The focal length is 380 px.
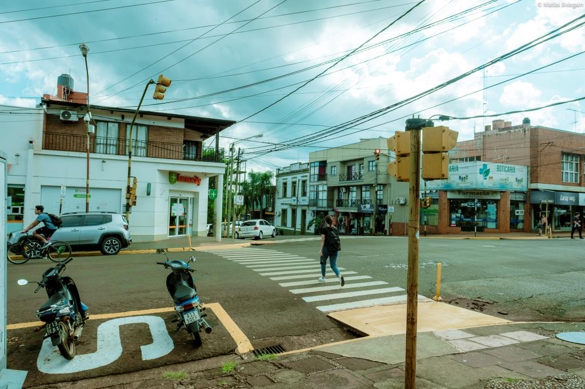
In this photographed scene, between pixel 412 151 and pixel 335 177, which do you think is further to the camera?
pixel 335 177

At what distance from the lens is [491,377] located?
4469 millimetres

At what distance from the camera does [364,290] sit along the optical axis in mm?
9625

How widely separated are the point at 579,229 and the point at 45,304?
3513 centimetres

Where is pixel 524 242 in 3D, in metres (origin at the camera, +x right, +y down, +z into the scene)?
(15.17, 3.12, 25.02)

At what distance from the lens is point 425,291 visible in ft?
32.4

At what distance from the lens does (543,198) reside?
35812 mm

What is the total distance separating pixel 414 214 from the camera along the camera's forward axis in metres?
4.17

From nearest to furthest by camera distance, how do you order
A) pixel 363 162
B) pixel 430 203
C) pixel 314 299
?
pixel 314 299 < pixel 430 203 < pixel 363 162

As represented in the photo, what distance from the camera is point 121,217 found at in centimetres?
1644

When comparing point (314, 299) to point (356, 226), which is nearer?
point (314, 299)

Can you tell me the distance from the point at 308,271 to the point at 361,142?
3798 centimetres

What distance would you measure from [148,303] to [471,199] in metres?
35.0

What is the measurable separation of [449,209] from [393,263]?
26.6 m

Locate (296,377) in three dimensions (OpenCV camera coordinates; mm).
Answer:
(52, 2237, 4664)

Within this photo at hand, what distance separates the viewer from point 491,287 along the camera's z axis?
10.2 meters

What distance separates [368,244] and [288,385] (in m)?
17.2

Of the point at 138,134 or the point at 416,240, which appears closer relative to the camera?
the point at 416,240

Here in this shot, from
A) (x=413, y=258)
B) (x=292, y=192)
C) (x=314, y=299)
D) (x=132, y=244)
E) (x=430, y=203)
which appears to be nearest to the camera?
(x=413, y=258)

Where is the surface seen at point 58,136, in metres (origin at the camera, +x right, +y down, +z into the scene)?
(-13.05, -3.27, 21.36)

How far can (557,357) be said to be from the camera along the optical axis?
17.1ft

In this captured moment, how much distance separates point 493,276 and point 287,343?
818 cm

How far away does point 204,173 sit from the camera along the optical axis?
23734 mm
